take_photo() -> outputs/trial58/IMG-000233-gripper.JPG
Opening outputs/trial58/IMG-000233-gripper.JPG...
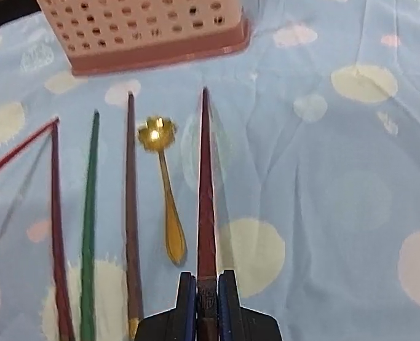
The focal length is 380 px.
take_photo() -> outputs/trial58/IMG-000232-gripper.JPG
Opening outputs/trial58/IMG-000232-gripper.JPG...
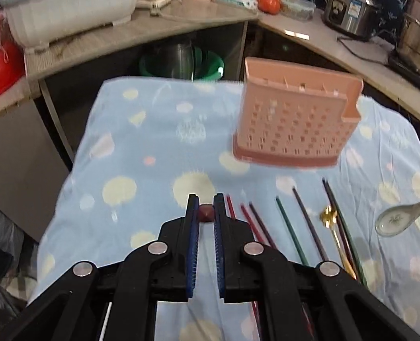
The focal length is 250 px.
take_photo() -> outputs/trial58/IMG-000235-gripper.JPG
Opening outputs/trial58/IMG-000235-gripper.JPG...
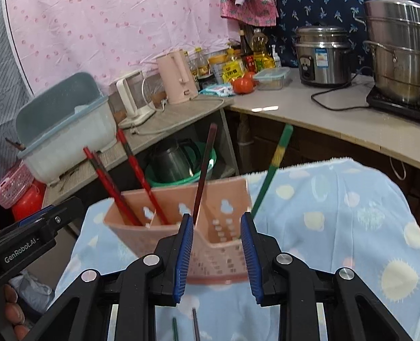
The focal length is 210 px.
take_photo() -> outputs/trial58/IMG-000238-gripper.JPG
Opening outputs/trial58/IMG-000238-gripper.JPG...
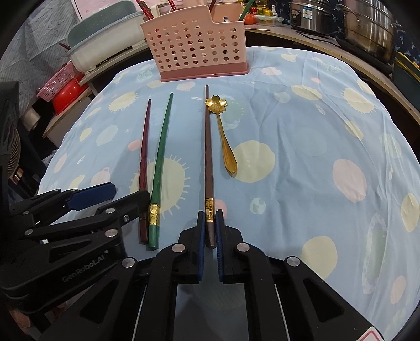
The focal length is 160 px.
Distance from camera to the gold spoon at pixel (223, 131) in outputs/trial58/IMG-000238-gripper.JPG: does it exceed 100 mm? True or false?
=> True
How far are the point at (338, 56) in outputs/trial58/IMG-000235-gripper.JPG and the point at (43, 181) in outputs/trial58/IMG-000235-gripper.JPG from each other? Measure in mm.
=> 1218 mm
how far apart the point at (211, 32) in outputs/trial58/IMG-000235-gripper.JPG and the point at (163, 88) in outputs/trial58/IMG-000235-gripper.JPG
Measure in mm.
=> 462 mm
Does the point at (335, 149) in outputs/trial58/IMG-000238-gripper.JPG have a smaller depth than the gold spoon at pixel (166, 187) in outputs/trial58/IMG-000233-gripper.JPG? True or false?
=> True
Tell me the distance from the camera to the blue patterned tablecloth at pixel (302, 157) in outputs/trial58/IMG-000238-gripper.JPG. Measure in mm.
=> 141 mm
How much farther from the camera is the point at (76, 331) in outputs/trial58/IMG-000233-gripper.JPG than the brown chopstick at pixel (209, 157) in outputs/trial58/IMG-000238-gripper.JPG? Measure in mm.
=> 36 mm
